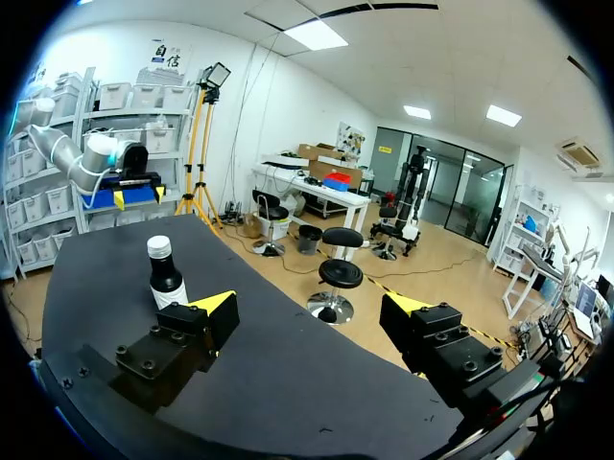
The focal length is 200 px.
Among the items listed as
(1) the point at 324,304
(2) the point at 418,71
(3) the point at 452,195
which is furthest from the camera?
(3) the point at 452,195

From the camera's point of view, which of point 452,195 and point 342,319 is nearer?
point 342,319

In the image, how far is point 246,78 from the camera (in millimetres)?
2043

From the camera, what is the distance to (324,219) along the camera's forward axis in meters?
3.381

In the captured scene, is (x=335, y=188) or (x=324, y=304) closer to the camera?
(x=324, y=304)

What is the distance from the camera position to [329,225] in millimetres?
3189

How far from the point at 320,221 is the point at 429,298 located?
2040 millimetres

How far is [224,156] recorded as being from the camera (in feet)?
7.689

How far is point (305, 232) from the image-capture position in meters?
2.228

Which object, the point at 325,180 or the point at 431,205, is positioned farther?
the point at 431,205

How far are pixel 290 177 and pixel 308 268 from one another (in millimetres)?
1012

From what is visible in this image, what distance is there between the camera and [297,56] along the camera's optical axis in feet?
7.279

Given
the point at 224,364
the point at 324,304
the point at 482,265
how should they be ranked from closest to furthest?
the point at 224,364 < the point at 324,304 < the point at 482,265

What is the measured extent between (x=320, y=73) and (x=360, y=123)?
6.018 ft

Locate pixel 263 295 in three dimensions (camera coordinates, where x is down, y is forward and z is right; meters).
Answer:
(0.172, 0.467, -0.118)

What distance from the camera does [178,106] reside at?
4.388 ft

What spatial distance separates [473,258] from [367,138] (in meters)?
3.846

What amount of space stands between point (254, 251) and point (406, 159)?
457.7 centimetres

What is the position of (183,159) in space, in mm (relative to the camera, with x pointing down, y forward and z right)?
(-653, 1630, -1259)

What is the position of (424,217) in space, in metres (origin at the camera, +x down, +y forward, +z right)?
(-0.228, 4.755, 2.990)

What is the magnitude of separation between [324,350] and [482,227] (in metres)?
5.541

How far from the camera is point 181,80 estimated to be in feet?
4.873

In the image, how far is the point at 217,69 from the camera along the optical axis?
48.25 inches
